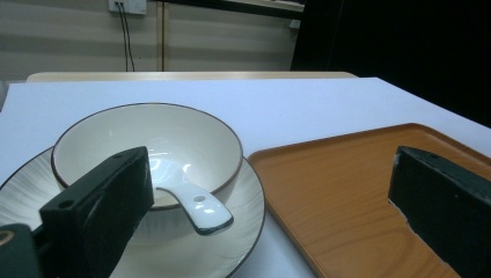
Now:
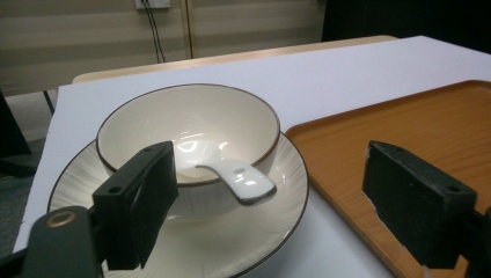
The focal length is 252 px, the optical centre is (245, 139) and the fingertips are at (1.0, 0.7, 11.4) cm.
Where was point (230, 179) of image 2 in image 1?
[190, 206]
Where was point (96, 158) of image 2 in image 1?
[48, 169]
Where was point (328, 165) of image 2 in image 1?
[285, 192]
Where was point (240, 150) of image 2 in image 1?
[202, 174]
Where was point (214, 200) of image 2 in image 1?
[172, 226]
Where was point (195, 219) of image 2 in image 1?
[150, 242]
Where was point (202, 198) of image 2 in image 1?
[159, 223]
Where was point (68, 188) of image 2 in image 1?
[10, 201]
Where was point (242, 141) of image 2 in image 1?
[206, 165]
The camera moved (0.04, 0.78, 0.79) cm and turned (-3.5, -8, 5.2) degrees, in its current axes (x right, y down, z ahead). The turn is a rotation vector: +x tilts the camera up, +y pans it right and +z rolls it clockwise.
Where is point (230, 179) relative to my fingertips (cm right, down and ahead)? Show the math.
Same point in image 1: (190, 206)
Lens distortion: small
Corrected for the turn = (190, 206) rotated by (3.5, 8, -5.2) degrees = (232, 192)
Shift in y = 192 - 179 = 13 px
Pixels from centre = 192 - 139 = 53 px
Depth = (focal length × move down - pixels from centre × move ahead) / shift = (252 × 0.78 - 53 × 0.79) / 13 = (196.56 - 41.87) / 13 = 154.69 / 13 = 11.9 cm
Right of the camera = (x - centre x) × depth / focal length = (230 - 245) × 11.9 / 252 = -0.7 cm
Down from the camera = (y - centre y) × depth / focal length = (179 - 139) × 11.9 / 252 = 1.9 cm
Offset = (right, down, depth) - fingertips = (-0.7, 1.9, 11.9) - (1.0, 0.7, 11.4) = (-1.7, 1.2, 0.5) cm
Between the fingers? maybe
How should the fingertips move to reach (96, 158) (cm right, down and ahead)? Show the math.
Same point in image 1: (48, 169)
Lens distortion: small
Corrected for the turn = (48, 169) rotated by (3.5, 8, -5.2) degrees = (103, 166)
Shift in y = 166 - 158 = 8 px, too small to triangulate
Estimated depth ≈ 20.5 cm
Right of the camera = (x - centre x) × depth / focal length = (96 - 245) × 20.5 / 252 = -12.1 cm
Down from the camera = (y - centre y) × depth / focal length = (158 - 139) × 20.5 / 252 = 1.5 cm
Offset = (right, down, depth) - fingertips = (-12.1, 1.5, 20.5) - (1.0, 0.7, 11.4) = (-13.1, 0.8, 9.1) cm
Between the fingers? no
